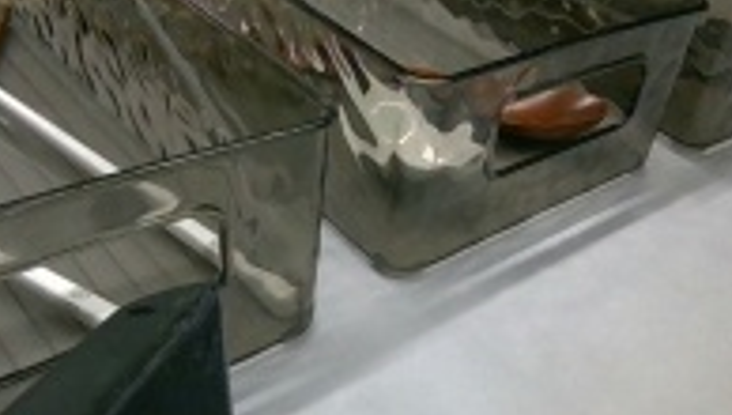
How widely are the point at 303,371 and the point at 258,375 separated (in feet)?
0.04

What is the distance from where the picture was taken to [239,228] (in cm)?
21.3

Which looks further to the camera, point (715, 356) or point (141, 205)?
point (715, 356)

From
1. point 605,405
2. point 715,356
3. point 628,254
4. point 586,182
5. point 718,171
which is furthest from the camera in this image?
point 718,171

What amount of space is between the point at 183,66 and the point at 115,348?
0.20 meters

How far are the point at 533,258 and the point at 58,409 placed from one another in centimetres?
24.2

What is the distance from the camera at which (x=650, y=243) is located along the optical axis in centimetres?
31.1

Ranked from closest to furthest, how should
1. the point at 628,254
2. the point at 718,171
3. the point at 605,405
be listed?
1. the point at 605,405
2. the point at 628,254
3. the point at 718,171

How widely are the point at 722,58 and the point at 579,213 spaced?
9.8 centimetres

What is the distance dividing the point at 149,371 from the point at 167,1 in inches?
8.35

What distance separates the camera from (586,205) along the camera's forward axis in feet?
1.07

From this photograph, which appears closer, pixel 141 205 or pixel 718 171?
pixel 141 205

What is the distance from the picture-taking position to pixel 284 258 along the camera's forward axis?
0.756 ft

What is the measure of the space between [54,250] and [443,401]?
4.50 inches

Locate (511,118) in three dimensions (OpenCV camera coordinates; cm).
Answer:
(6.2, -3.7, 34.4)

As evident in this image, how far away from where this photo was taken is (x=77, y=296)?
0.24 m

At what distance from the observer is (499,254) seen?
0.30 meters

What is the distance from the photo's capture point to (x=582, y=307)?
10.88 inches

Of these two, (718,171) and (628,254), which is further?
(718,171)

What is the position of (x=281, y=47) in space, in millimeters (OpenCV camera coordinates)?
(-27, -53, 284)

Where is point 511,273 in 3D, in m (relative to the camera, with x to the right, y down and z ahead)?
(0.052, 0.024, 0.288)

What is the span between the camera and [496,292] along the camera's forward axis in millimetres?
279

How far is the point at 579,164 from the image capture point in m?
0.31
